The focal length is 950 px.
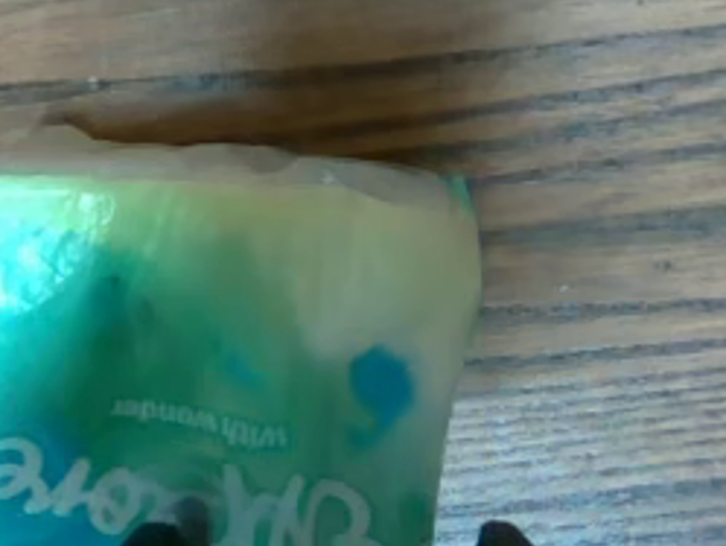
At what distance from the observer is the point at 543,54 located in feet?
0.349

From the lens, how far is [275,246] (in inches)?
3.34

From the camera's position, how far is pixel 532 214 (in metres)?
0.112

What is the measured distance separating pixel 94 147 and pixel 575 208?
0.180ft

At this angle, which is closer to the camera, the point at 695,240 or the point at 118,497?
the point at 118,497

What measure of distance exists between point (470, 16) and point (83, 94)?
0.045 metres

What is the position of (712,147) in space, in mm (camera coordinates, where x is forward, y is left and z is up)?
(109, -39, 14)

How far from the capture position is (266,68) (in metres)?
0.107

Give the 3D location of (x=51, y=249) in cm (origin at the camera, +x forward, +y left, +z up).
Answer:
(8.7, 2.9, 0.2)

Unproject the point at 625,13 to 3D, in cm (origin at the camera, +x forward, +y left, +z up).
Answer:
(10.5, -2.9, 2.9)

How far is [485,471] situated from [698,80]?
0.173ft

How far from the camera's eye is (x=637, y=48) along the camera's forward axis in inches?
4.19

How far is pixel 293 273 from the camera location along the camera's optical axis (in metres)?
0.085

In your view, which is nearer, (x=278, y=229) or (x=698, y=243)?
(x=278, y=229)

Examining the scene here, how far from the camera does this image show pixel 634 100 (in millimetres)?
108

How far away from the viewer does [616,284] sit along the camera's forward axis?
114mm

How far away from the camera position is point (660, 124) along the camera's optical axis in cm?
10.9

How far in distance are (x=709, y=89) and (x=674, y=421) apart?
0.040 meters

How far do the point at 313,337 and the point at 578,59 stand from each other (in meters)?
0.046

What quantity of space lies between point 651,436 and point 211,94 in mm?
67

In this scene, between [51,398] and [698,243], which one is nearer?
[51,398]
